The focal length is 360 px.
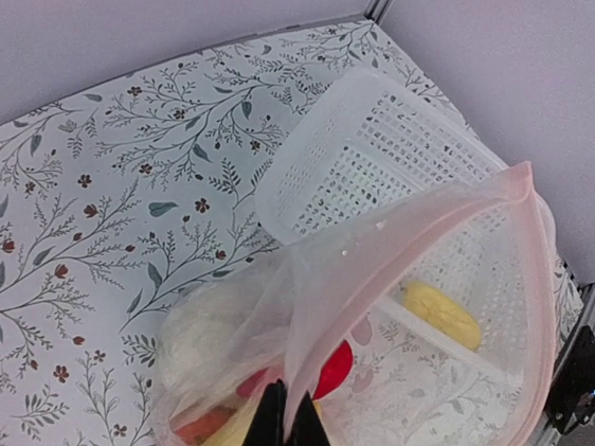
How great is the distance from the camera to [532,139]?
0.55 m

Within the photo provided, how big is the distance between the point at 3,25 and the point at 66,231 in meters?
0.24

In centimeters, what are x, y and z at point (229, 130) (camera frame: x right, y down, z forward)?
(-8.6, -11.6, 44.0)

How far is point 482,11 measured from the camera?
0.51m

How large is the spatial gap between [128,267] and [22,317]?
0.13 meters

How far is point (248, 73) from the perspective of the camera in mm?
489

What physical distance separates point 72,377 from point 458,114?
0.70m

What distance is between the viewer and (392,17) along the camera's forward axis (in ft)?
2.18

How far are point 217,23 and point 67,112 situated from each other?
25.6 cm

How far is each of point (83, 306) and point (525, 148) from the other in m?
0.72

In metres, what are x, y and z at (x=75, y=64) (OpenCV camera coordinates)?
(-0.284, -0.204, 0.372)

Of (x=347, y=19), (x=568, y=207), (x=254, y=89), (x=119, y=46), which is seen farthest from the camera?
(x=347, y=19)

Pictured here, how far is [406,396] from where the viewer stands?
370mm

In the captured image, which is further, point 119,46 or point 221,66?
point 221,66

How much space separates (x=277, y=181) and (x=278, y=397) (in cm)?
24.5

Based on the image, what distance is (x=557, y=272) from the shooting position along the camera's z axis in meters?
0.53

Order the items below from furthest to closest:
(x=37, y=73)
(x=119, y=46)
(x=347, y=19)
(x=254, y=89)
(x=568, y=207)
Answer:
1. (x=347, y=19)
2. (x=568, y=207)
3. (x=254, y=89)
4. (x=119, y=46)
5. (x=37, y=73)

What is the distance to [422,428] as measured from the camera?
35.8 cm

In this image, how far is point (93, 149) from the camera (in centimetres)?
37.7

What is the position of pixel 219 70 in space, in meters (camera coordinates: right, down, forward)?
(-0.110, -0.218, 0.476)

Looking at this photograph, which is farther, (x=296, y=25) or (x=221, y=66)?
(x=296, y=25)

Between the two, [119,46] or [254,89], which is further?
[254,89]

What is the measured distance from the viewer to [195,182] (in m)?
0.40
